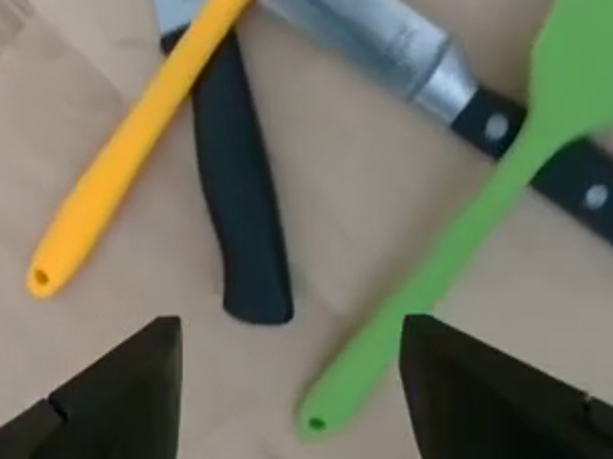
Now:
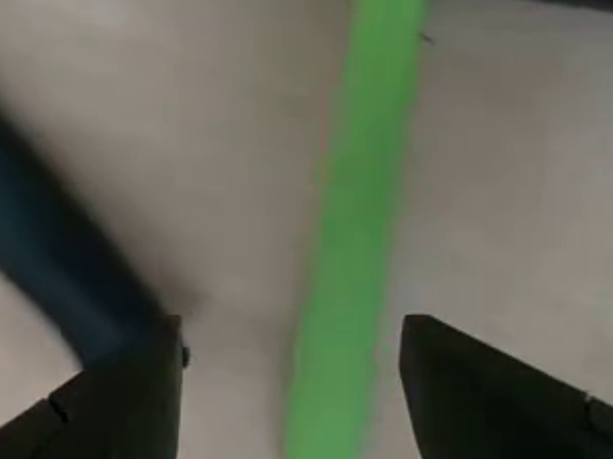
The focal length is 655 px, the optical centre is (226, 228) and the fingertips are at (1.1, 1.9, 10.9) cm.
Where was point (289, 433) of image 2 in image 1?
[312, 389]
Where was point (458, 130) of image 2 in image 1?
[497, 261]
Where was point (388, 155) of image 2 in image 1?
[465, 256]
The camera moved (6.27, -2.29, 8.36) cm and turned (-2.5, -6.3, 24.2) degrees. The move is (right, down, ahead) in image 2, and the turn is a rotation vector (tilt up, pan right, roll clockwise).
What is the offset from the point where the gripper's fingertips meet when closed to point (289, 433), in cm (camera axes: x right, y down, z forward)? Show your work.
Same point in image 1: (312, 389)
Lens distortion: small
With the camera's turn undone = (312, 389) rotated by (2.5, 6.3, -24.2) degrees = (438, 298)
Disparity in x = 438 - 289 = 149 px
Pixels from centre = 438 - 226 = 212 px
Depth = (focal length * move right - pixels from centre * move ahead) / disparity = (655 * 6.27 - 212 * 8.36) / 149 = (4106.85 - 1772.32) / 149 = 2334.53 / 149 = 15.7 cm
Right of the camera = (x - centre x) * depth / focal length = (289 - 226) * 15.7 / 655 = 1.5 cm
Down from the camera = (y - centre y) * depth / focal length = (433 - 228) * 15.7 / 655 = 4.9 cm
Offset = (right, down, depth) - fingertips = (1.5, 4.9, 15.7) - (1.1, 1.9, 10.9) = (0.4, 3.0, 4.8) cm
Between the fingers? no
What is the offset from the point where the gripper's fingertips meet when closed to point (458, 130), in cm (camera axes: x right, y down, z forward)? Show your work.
Same point in image 1: (497, 261)
Lens distortion: small
With the camera's turn undone = (497, 261) rotated by (2.5, 6.3, -24.2) degrees = (567, 98)
Disparity in x = 567 - 458 = 109 px
Pixels from centre = 567 - 226 = 341 px
Depth = (focal length * move right - pixels from centre * move ahead) / disparity = (655 * 6.27 - 341 * 8.36) / 109 = (4106.85 - 2850.76) / 109 = 1256.09 / 109 = 11.5 cm
Right of the camera = (x - centre x) * depth / focal length = (458 - 226) * 11.5 / 655 = 4.1 cm
Down from the camera = (y - centre y) * depth / focal length = (130 - 228) * 11.5 / 655 = -1.7 cm
Offset = (right, down, depth) - fingertips = (4.1, -1.7, 11.5) - (1.1, 1.9, 10.9) = (3.0, -3.6, 0.6) cm
Between the fingers? no
